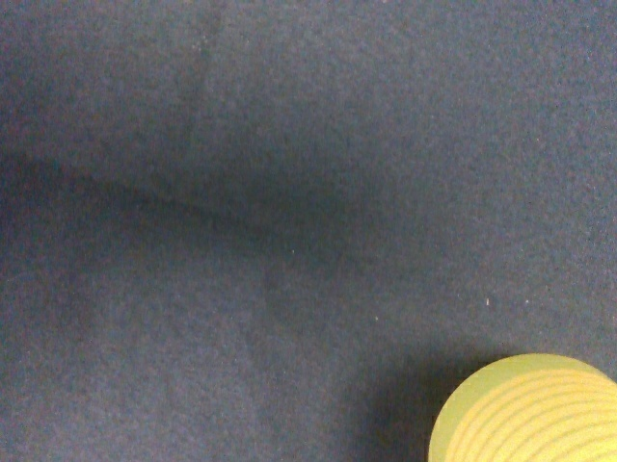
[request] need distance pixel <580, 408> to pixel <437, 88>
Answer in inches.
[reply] ~4.4 in.
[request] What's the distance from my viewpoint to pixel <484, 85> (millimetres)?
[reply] ~204 mm.
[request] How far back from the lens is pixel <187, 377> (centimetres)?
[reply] ~20.6 cm.
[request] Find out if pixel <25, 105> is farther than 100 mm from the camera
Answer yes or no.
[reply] Yes.
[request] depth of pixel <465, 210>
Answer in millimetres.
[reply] ~204 mm.
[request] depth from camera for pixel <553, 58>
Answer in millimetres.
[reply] ~203 mm.
